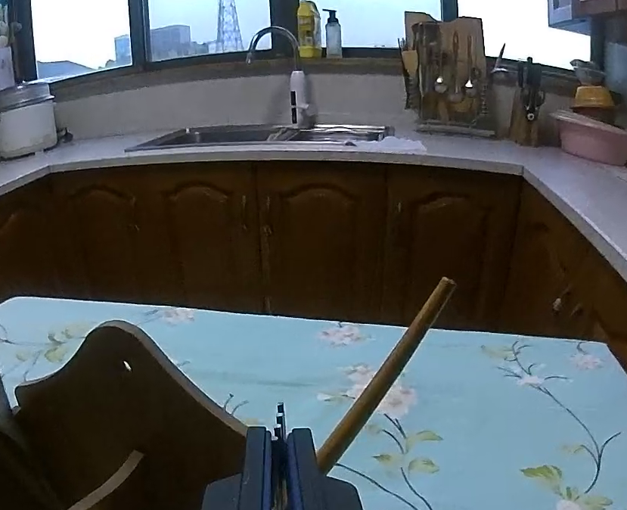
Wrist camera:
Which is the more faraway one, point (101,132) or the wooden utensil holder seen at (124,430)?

point (101,132)

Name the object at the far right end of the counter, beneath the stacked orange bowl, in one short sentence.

It is a pink plastic basin.

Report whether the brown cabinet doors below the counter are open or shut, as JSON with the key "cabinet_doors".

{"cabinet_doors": "shut"}

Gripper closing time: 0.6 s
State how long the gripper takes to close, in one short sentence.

The gripper takes 0.6 s to close.

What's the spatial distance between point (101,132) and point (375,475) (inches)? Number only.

71

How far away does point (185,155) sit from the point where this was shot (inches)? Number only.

46

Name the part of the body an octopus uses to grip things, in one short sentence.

An octopus grips things with the suckers on its arms.

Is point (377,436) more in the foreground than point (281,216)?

yep

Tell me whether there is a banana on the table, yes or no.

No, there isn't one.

